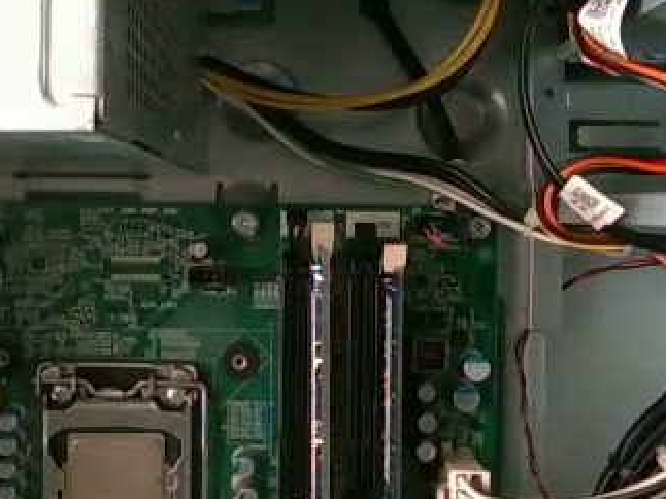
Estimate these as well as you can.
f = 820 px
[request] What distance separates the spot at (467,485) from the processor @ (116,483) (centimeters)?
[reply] Close to 10 cm.
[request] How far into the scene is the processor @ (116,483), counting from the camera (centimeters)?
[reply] I'd estimate 25 cm.
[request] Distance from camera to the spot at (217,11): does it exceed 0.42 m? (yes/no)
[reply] no
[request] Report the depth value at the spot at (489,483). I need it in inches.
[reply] Estimated at 9 in.
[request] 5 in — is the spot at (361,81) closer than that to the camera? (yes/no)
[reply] no
